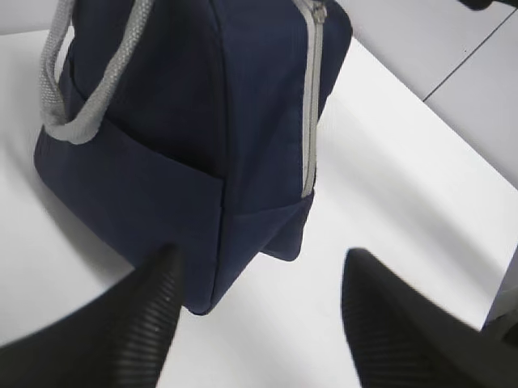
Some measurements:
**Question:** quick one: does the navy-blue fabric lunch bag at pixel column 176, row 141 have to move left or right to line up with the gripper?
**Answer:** Right.

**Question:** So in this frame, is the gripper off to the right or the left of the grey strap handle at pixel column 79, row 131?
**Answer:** Right.

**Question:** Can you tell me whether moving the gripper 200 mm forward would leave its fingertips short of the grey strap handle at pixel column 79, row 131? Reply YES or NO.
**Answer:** NO.

